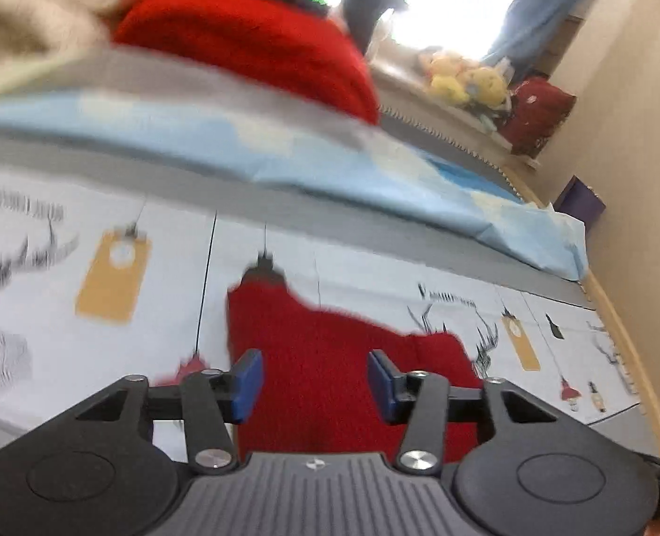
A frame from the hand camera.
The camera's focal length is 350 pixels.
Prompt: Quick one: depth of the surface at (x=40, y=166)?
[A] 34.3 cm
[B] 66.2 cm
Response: A

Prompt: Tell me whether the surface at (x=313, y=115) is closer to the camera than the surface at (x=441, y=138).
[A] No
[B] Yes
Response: B

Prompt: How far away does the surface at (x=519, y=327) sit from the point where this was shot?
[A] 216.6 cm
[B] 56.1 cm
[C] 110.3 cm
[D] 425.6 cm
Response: B

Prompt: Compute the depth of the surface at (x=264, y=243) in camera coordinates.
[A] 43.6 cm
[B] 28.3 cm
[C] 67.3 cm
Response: A

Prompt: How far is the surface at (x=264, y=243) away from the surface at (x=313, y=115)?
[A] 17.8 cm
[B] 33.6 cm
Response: B

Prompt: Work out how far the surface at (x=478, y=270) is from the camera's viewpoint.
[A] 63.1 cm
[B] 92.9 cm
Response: A

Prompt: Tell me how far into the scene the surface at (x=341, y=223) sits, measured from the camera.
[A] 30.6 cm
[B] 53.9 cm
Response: B

